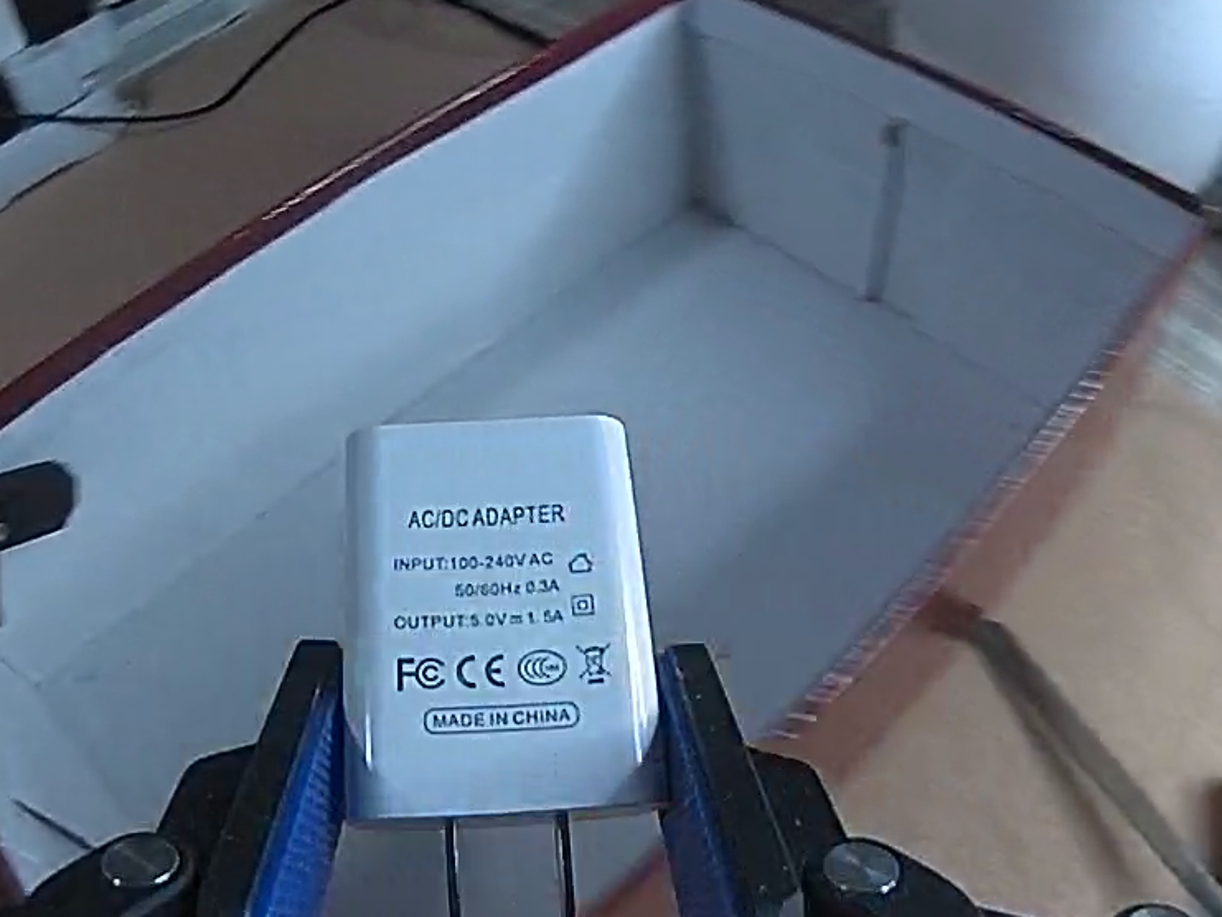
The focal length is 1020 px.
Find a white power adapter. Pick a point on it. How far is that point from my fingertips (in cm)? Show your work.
Where the fingertips would meet: at (506, 687), depth ~ 12.9 cm
White power adapter: at (497, 658), depth ~ 11.1 cm
Forward = object depth - fingertip depth = 11.1 - 12.9 = -1.8 cm
Right of the fingertips ~ -0.1 cm
Down from the fingertips ~ -0.8 cm
Distance = sqrt(forward**2 + right**2 + down**2) = sqrt((-1.8)**2 + (-0.1)**2 + (-0.8)**2) = 2.0 cm
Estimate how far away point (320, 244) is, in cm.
27.5
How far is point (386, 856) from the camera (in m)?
0.25
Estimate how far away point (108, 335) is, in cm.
24.5
